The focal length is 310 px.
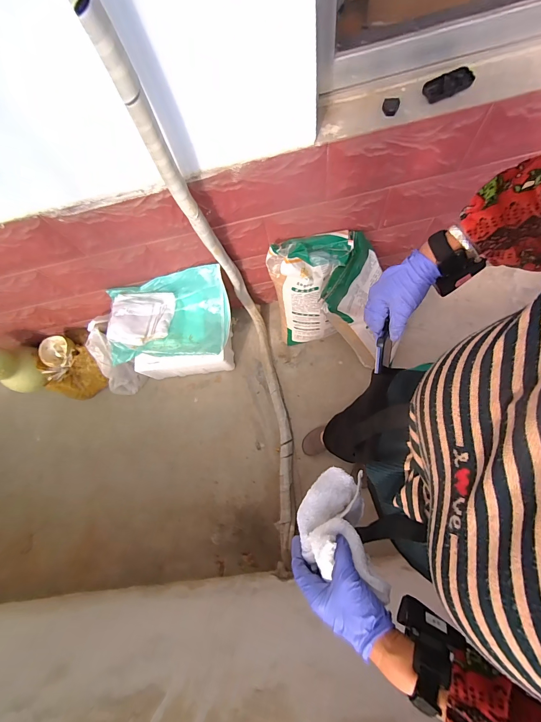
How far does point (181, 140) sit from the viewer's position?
2.365ft

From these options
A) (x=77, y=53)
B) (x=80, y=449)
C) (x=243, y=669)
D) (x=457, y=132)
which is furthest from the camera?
(x=80, y=449)

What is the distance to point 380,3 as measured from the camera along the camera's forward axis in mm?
1121

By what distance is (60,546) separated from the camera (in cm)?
133.5

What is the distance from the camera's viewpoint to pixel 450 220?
109.4cm

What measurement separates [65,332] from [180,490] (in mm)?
897

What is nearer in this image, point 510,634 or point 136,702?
point 510,634

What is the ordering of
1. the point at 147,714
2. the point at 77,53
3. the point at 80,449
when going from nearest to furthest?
1. the point at 77,53
2. the point at 147,714
3. the point at 80,449

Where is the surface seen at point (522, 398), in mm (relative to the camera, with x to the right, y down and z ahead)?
(168, 25, 206)

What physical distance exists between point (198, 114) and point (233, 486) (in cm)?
127.1

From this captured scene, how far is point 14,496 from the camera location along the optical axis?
58.54 inches

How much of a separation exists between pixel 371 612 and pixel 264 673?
1.644 feet

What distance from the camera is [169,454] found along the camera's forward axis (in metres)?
1.443

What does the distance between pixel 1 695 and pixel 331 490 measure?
36.18 inches

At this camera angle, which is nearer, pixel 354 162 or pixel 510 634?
pixel 510 634

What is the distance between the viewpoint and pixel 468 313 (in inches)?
56.87

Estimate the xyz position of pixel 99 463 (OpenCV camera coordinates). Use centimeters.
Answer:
(-79.9, 47.8, 144.6)

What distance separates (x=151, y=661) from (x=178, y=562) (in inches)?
20.75

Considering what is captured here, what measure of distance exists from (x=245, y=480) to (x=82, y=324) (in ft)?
3.328

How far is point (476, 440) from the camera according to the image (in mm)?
233

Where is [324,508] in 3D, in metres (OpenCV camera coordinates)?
(0.080, 0.217, 0.457)

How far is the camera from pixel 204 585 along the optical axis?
119.3 centimetres

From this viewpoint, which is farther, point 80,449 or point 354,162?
point 80,449
